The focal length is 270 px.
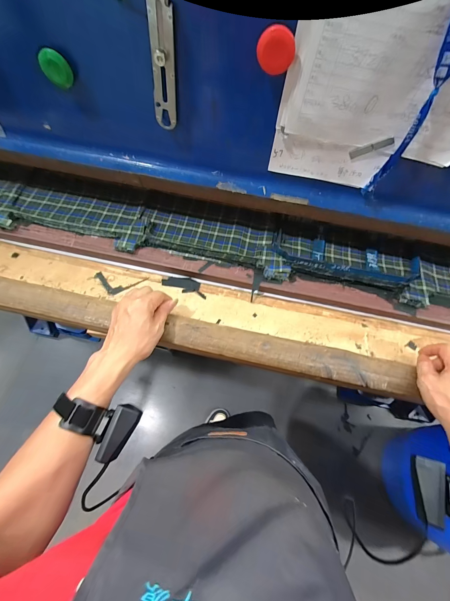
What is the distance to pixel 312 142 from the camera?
14.28 inches

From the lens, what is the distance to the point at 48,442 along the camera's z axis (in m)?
0.313

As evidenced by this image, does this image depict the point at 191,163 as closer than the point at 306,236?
Yes

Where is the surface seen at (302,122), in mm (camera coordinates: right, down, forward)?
(99, -226, 340)

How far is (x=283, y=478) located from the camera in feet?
1.132

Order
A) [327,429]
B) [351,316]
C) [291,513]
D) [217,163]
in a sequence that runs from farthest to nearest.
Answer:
[327,429], [351,316], [217,163], [291,513]

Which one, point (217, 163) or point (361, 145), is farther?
point (217, 163)

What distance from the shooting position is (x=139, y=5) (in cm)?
27.7

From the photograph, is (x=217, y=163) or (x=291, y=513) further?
(x=217, y=163)

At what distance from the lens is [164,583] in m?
0.190

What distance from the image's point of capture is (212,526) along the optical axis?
9.59 inches

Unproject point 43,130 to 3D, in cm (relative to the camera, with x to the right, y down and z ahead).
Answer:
(-29.4, -27.5, 43.5)

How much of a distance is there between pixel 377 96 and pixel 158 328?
1.292 feet

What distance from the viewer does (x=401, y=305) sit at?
47.8 cm

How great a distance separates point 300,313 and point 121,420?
337 mm

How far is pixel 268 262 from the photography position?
48.4cm

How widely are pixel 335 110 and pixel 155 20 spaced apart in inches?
8.62

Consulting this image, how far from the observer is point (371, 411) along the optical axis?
134.6 cm

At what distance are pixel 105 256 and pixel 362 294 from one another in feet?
1.592

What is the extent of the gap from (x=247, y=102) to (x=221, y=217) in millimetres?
214

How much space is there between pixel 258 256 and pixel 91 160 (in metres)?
0.332

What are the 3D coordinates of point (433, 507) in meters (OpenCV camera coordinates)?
(0.242, 0.239, 0.310)

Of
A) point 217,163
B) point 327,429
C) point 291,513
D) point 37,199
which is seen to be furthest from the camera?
point 327,429
